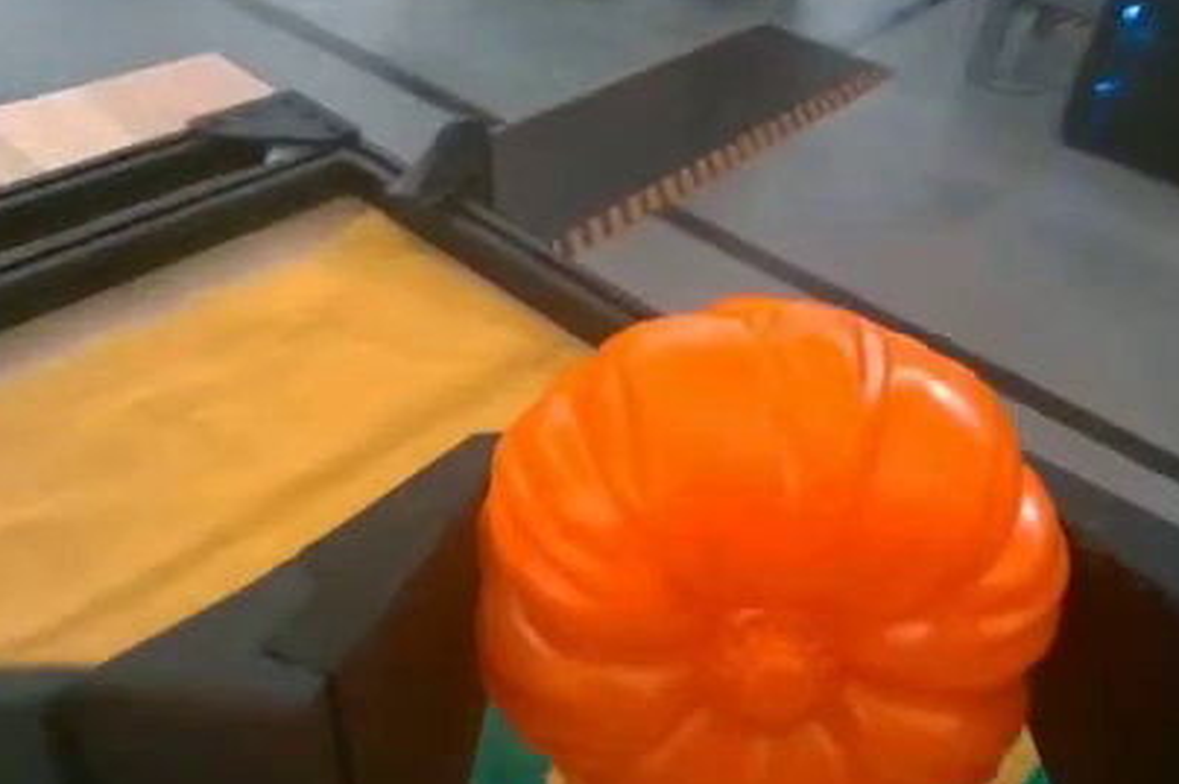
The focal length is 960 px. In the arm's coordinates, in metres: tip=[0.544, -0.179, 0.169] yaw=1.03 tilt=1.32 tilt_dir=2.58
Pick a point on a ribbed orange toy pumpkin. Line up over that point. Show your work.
Ribbed orange toy pumpkin: pixel (779, 560)
Where the gripper would land: (734, 500)
Error right in the picture ≈ 0.000 m
Error up in the picture ≈ -0.025 m
Picture right, in the arm's axes = (cos(yaw), sin(yaw)) = (cos(1.03), sin(1.03)) = (0.515, 0.857)
Picture up, in the arm's axes = (-sin(yaw), cos(yaw)) = (-0.857, 0.515)
Move = error right × picture right + error up × picture up = 0.000 × (0.515, 0.857) + (-0.025) × (-0.857, 0.515) = (0.021, -0.013) m
New position = tip + move = (0.544, -0.179) + (0.021, -0.013) = (0.565, -0.192) m
Length of the move = √(0.021² + (-0.013)²) = 0.025 m
Lined up to begin with (within 0.02 m)? 0.025 ≥ 0.02, so no
